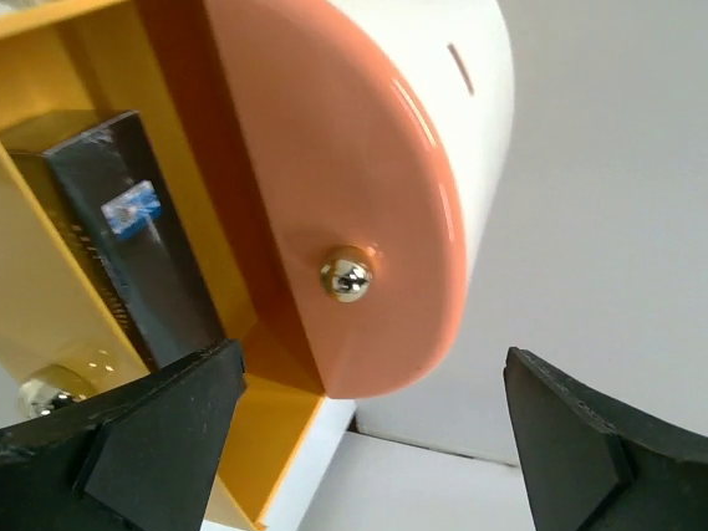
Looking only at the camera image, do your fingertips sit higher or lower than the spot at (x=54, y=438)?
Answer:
higher
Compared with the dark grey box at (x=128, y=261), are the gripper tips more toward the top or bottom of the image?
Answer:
bottom
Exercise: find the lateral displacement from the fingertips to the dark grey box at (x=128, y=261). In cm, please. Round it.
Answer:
left 9
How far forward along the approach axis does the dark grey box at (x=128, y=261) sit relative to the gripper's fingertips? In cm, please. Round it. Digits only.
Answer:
4
